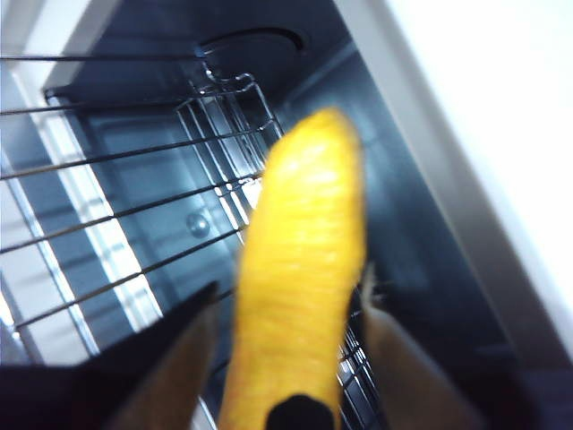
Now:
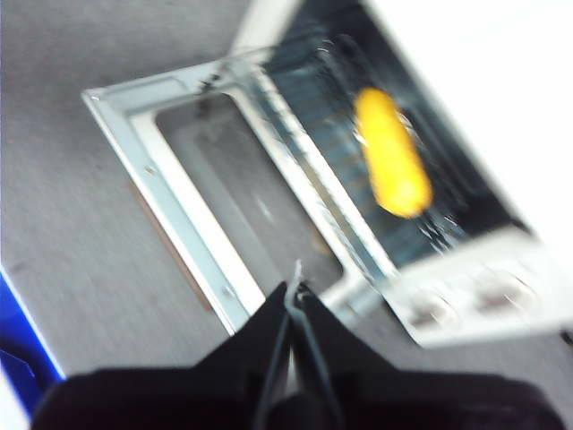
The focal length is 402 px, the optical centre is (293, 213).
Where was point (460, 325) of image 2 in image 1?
out of view
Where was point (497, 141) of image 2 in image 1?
out of view
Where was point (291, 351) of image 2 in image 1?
on the gripper
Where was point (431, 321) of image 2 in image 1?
out of view
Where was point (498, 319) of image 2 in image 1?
out of view
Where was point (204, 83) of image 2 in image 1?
out of view
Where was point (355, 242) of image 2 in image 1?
out of view
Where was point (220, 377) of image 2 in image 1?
on the gripper
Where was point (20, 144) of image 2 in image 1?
out of view
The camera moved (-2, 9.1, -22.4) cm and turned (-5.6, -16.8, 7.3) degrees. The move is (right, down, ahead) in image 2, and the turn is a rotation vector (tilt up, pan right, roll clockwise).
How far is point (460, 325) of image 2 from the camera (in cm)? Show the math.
Same point in image 1: out of view, so can't triangulate
Depth ≈ 35.5 cm
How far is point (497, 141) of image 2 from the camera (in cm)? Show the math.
Same point in image 1: out of view, so can't triangulate
Depth ≈ 28.4 cm
